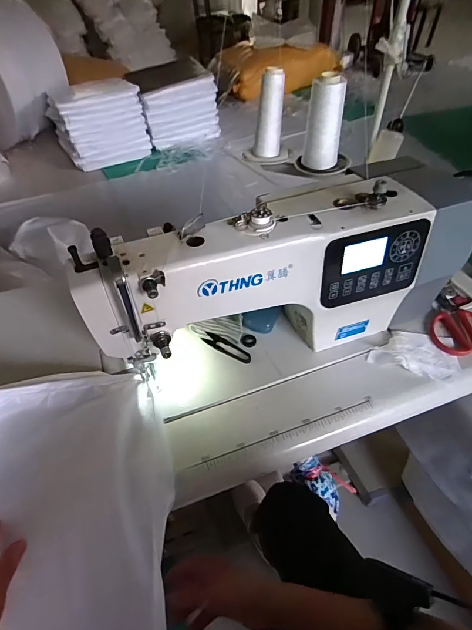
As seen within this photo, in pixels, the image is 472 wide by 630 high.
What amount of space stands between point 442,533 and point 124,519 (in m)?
0.882

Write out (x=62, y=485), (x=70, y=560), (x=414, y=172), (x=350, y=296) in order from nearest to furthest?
(x=70, y=560)
(x=62, y=485)
(x=350, y=296)
(x=414, y=172)

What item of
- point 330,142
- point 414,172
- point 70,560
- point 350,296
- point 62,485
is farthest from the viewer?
point 330,142

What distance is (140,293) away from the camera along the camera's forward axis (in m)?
0.416

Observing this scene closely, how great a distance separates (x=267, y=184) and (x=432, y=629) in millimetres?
2439

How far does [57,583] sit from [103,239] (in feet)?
1.276

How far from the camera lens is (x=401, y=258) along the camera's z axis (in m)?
0.513

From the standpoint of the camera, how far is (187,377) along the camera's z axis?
0.589m

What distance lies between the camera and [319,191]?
1.726 feet

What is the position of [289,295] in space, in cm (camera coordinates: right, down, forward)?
(7.1, -2.5, 49.9)

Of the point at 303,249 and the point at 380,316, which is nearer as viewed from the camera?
the point at 303,249

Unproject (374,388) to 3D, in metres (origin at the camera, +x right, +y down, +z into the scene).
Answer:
(0.213, 0.115, 0.560)

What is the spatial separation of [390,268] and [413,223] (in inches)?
2.44

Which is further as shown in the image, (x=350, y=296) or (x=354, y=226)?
(x=350, y=296)

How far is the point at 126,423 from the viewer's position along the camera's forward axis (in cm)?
50.7

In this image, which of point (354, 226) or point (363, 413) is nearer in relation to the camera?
point (354, 226)

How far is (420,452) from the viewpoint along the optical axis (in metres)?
0.887

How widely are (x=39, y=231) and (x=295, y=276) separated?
187.8 cm

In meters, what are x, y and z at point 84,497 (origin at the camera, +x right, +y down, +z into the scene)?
(-0.194, 0.233, 0.440)

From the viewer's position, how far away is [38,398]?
50.9 centimetres

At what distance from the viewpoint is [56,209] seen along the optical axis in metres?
2.469

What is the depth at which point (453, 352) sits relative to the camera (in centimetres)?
59.9

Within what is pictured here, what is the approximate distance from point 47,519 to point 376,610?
390 millimetres
